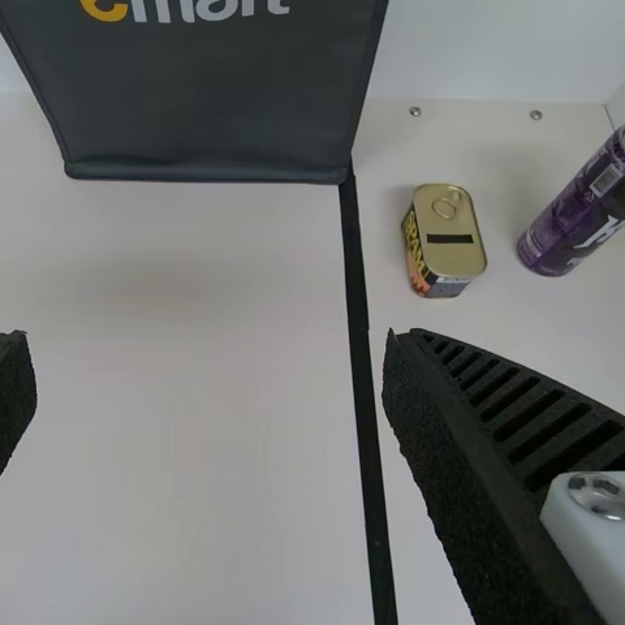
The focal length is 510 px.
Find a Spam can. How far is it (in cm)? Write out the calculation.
Position in the image: (443, 240)
Endpoints: (435, 184), (451, 296)
Span in the image = √((451 - 435)² + (296 - 184)²) = 113 px
Physical span ≈ 10.9 cm
Distance = focal length × physical span / span in the image = 510 × 10.9 / 113 = 49.2 cm
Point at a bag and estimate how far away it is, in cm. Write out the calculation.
Position in the image: (156, 90)
Endpoints: (34, 91), (365, 91)
Span in the image = 365 - 34 = 331 px
Physical span ≈ 29.3 cm
Distance = focal length × physical span / span in the image = 510 × 29.3 / 331 = 45.1 cm
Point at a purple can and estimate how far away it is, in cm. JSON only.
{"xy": [616, 185], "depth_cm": 37.9}
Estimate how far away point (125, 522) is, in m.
0.403
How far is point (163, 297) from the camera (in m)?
0.488
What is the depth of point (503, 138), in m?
0.579
